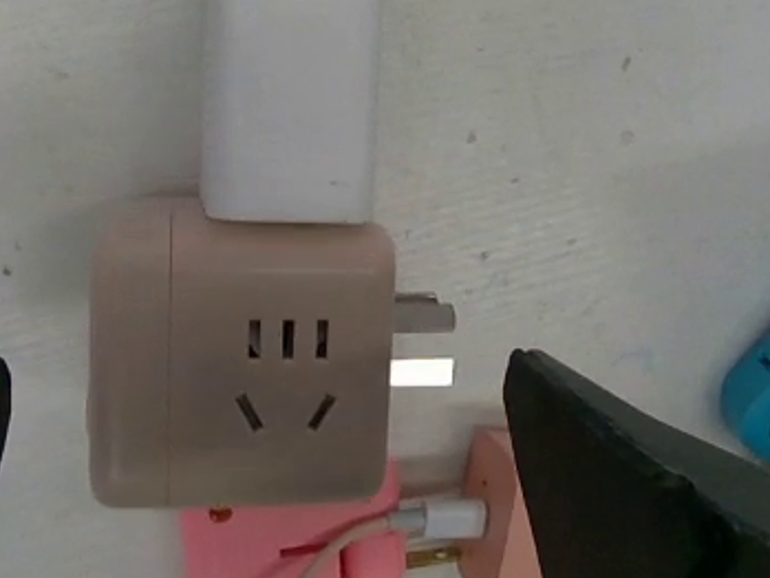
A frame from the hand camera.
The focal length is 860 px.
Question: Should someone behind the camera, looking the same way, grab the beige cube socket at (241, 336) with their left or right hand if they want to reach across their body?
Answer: Right

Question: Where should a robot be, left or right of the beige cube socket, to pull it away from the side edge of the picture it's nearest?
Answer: Right

